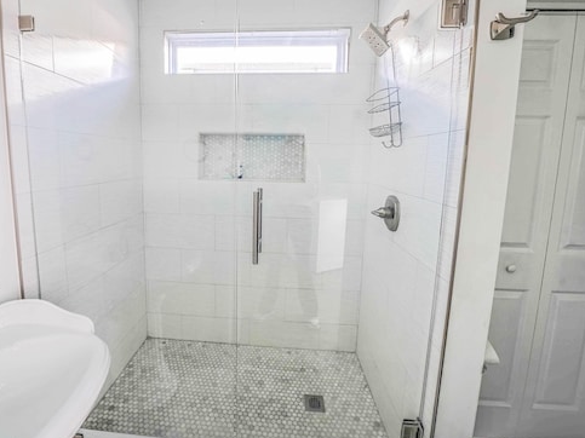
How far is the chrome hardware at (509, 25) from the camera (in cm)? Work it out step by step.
Edges: (490, 22), (535, 18)
Physical size ≈ 14.0 cm
Apparent size = √((535 - 490)² + (22 - 18)²) = 45 px
Focal length ≈ 280 px
Depth = focal length · physical size / apparent size = 280 · 14.0 / 45 = 87.1 cm
